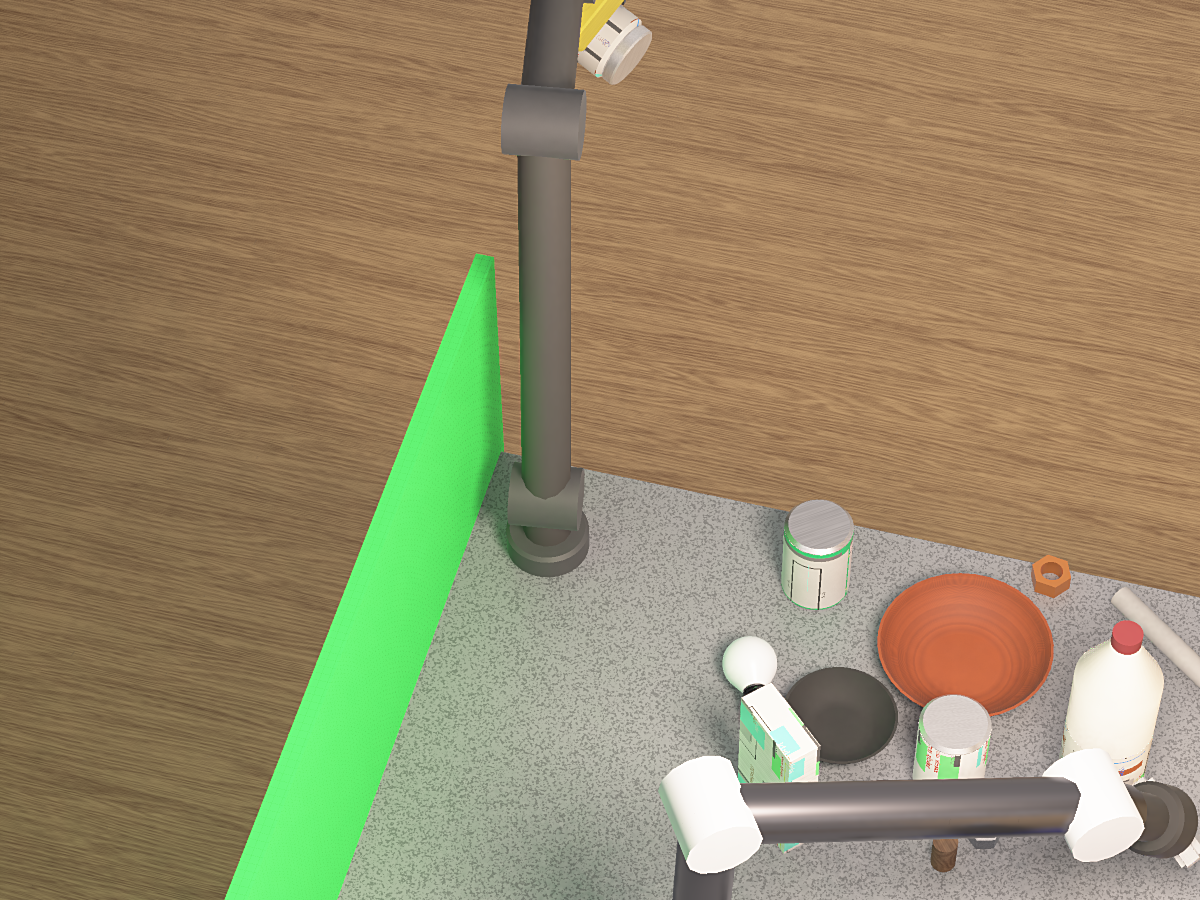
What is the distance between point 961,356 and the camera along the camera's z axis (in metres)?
5.042

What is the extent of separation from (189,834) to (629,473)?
847 mm

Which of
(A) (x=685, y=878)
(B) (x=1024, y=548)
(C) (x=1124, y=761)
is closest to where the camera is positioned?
(A) (x=685, y=878)

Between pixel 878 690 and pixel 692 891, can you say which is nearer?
pixel 692 891

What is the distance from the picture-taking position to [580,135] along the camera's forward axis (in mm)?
3292

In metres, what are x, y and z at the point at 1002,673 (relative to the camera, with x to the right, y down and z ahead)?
(0.429, 0.238, 3.621)

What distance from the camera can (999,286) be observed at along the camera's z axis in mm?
5125

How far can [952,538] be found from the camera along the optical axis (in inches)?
190.39

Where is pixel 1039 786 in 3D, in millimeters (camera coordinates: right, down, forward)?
(407, 312, 3146)

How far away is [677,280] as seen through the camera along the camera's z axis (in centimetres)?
513.9

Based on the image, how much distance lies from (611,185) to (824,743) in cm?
185.0

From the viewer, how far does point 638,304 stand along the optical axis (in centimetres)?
511.0

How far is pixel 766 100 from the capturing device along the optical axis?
211.33 inches

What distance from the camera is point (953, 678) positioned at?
142.45 inches

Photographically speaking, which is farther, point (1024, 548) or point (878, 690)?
point (1024, 548)

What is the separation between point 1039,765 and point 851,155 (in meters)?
1.911

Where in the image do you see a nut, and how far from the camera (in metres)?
[1053,568], 3.699 metres

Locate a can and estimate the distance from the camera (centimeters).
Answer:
[817,554], 359.4 centimeters

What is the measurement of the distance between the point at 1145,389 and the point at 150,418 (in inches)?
57.65
